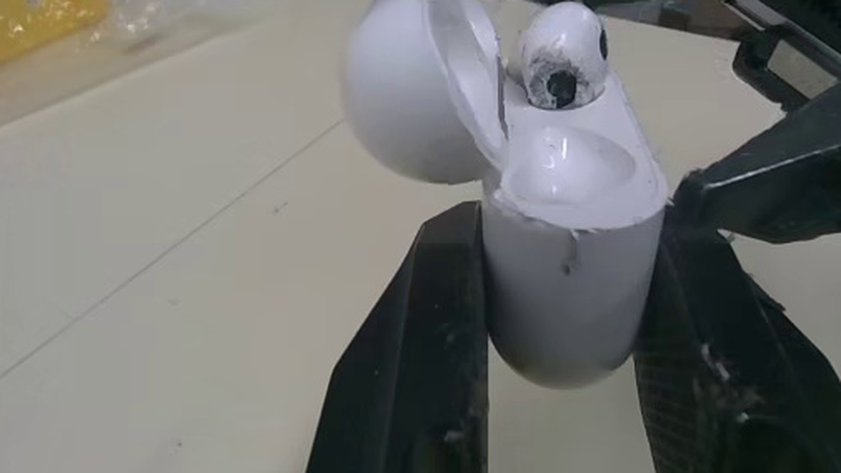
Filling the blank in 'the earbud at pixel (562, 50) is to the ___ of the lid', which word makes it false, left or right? left
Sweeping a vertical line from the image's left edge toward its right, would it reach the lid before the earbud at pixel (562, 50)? yes
